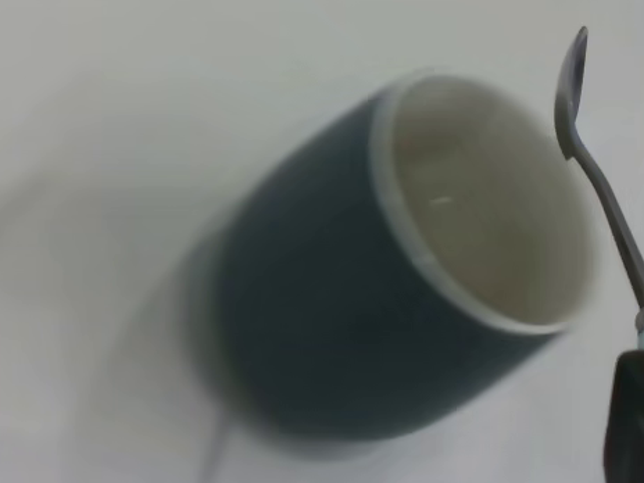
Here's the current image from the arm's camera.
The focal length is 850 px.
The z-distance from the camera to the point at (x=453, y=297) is 0.19 meters.
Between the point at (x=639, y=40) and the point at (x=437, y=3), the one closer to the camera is the point at (x=437, y=3).
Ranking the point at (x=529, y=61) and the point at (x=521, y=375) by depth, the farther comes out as the point at (x=529, y=61).
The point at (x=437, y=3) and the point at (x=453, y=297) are 0.25 meters apart.
